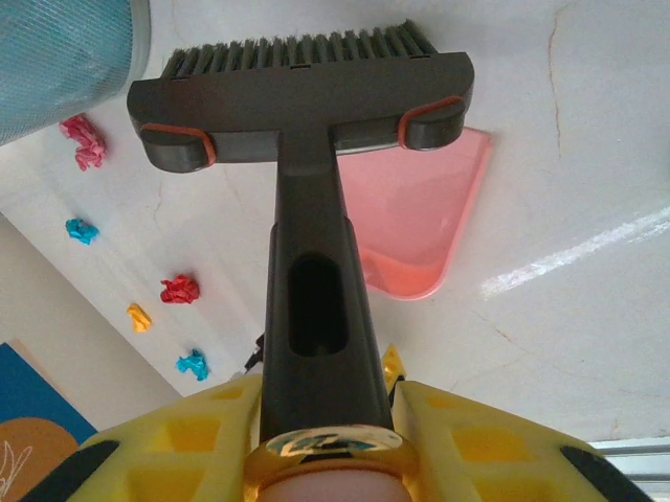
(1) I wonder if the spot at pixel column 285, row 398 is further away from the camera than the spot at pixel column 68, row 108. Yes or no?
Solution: No
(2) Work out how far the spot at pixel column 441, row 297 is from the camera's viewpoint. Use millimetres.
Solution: 324
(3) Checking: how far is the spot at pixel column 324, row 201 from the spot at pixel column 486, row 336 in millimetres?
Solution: 253
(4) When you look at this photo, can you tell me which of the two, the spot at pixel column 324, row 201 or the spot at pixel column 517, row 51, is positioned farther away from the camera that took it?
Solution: spot at pixel column 517, row 51
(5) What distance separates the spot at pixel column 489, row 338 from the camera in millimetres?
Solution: 322
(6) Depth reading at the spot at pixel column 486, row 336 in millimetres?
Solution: 323
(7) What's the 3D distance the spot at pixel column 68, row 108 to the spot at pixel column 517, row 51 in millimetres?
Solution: 327
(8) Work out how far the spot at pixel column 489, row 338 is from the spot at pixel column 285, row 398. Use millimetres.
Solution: 282
